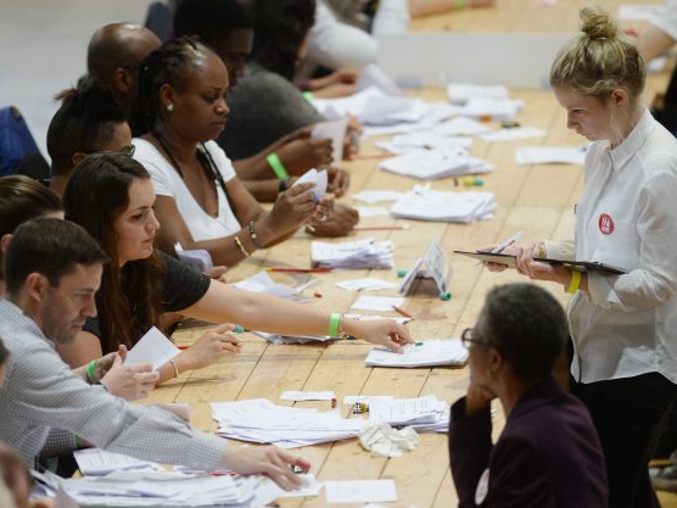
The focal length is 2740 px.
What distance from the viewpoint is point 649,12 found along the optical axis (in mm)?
16112

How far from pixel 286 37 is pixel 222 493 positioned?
6.85m

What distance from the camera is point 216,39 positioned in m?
10.9

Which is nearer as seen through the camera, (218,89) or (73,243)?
(73,243)

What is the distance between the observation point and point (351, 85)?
1445 cm

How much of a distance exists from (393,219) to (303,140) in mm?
781

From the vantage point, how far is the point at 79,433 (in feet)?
19.5

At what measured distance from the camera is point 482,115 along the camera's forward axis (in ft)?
44.2

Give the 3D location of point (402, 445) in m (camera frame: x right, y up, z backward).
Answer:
(0.16, -0.47, -6.73)

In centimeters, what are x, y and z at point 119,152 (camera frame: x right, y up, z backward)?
(-60, 28, -753)

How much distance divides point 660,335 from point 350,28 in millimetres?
8870

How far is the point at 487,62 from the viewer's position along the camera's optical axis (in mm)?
14751

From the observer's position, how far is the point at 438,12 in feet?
53.1

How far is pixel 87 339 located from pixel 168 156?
2.12m

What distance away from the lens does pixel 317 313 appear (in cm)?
807

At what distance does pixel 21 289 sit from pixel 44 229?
145 mm

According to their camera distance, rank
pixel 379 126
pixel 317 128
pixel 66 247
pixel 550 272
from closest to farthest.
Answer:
pixel 66 247 → pixel 550 272 → pixel 317 128 → pixel 379 126

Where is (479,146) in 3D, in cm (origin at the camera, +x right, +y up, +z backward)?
(65, 49, -1259)

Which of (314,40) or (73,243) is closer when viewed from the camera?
(73,243)

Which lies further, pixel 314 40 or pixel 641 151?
pixel 314 40

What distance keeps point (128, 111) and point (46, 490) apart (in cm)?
411

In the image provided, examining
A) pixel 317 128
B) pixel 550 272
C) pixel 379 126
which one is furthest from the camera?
pixel 379 126

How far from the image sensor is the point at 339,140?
11.7 metres
